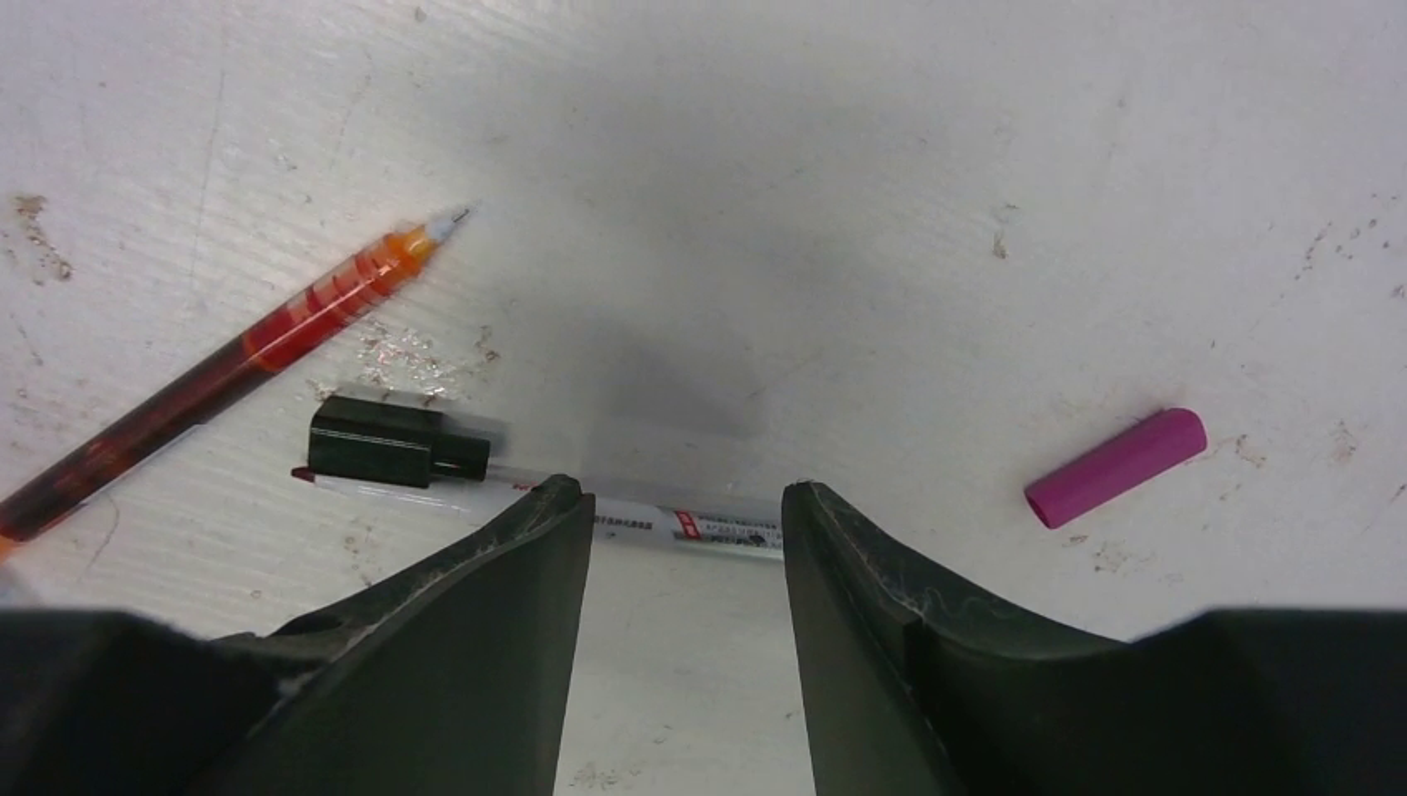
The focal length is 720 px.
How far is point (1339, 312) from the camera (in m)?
0.173
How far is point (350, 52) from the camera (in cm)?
12.1
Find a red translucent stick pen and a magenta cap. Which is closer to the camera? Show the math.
Red translucent stick pen: at (364, 281), depth ≈ 13.0 cm
Magenta cap: at (1165, 440), depth ≈ 17.0 cm
Depths: 13.0 < 17.0
Closer: red translucent stick pen
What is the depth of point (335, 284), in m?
0.130
